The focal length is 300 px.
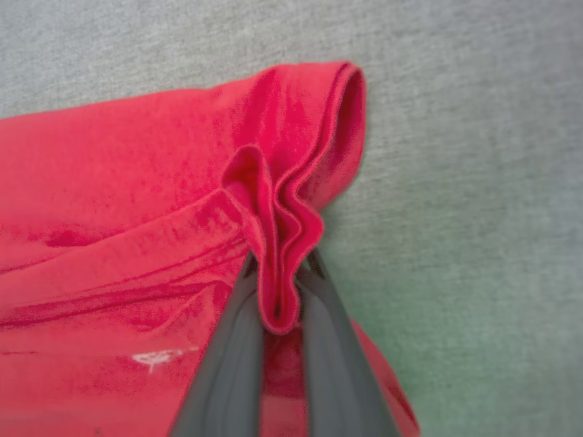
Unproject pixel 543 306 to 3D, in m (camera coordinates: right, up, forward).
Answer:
(0.073, -0.026, 0.086)

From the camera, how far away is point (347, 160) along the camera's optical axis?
0.094 meters

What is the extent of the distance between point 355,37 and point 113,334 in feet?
0.429

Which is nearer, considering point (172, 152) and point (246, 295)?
point (246, 295)

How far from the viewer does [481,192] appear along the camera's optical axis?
88 mm

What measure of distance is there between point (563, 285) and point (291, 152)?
87mm

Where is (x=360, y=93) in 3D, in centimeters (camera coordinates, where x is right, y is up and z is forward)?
(2.1, 3.8, 9.1)

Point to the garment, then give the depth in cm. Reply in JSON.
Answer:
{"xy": [74, 213], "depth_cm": 10.3}

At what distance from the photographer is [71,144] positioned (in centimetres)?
10.3

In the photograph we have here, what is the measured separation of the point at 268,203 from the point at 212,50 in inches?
2.34

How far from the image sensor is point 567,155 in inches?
3.32

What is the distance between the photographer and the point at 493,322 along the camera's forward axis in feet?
0.290

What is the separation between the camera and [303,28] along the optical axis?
96 mm

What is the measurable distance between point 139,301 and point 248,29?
10.2 centimetres

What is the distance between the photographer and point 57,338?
0.350 feet

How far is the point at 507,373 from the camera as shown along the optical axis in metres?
0.088
